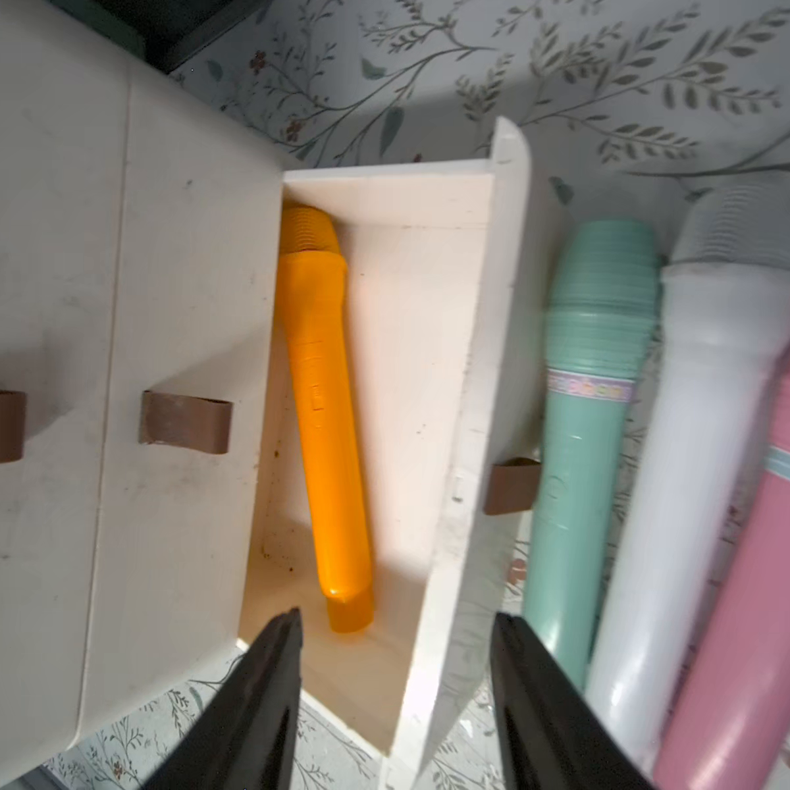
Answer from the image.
Operator: If I wanted my jaws lined up with the open drawer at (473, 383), how far would I slide sideways? (in centimeters)
Robot: 2.7cm right.
Operator: Is the orange microphone at a distance of less than 23cm from the tips of the gripper fingers? Reply YES or NO.
Robot: YES
Operator: How far ahead, along the approach direction, is the open drawer from the gripper fingers? (in centimeters)
Robot: Still 9.9cm.
